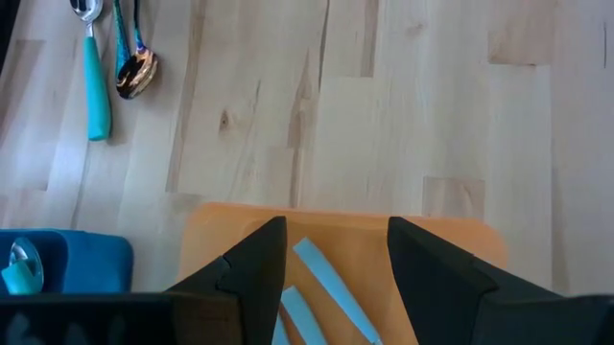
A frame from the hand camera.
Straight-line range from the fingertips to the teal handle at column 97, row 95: 11.8 inches.
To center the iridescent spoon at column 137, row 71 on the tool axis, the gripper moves 6.7 inches to the left and 1.9 inches up.
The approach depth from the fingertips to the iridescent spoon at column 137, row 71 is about 8.1 inches.
